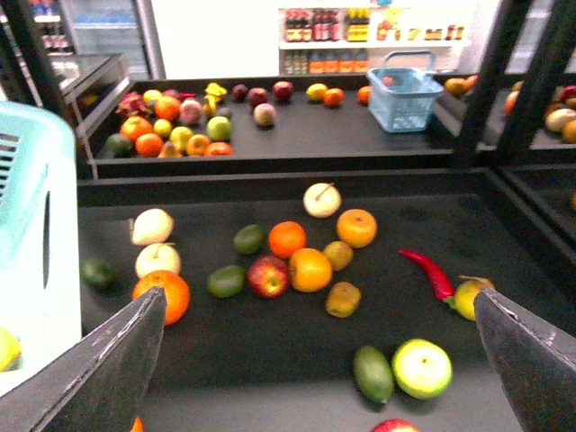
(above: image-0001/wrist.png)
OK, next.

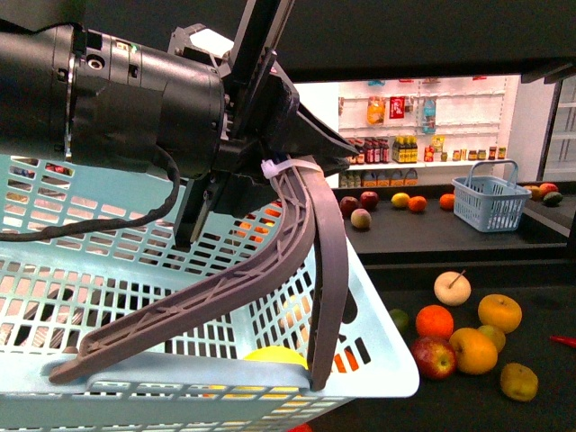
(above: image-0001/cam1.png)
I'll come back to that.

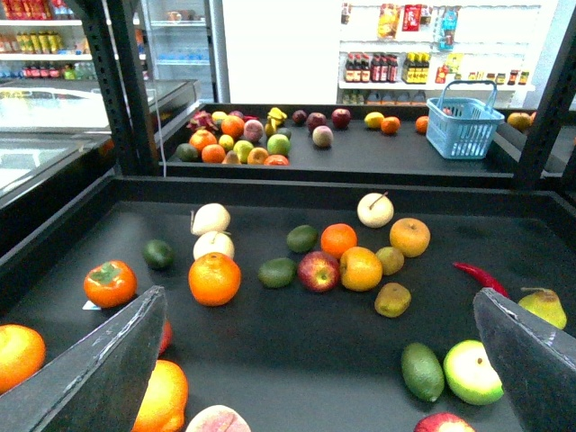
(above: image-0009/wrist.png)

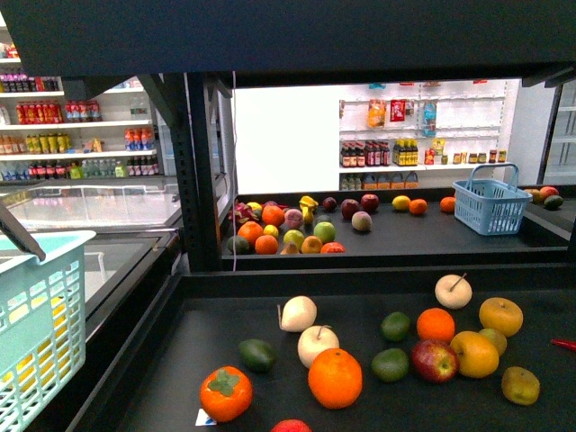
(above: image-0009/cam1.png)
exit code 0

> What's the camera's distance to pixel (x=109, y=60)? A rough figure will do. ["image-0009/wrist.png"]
It's about 852 millimeters away.
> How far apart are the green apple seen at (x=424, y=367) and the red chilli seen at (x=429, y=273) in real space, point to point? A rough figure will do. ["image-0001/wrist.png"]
Around 268 millimeters.
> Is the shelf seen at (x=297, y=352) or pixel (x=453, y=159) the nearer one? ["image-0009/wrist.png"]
The shelf seen at (x=297, y=352) is closer.
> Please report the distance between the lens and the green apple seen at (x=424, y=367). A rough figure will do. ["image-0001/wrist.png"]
The green apple seen at (x=424, y=367) sits about 535 millimeters away.
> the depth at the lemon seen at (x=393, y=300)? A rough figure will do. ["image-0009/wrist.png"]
About 650 millimeters from the camera.
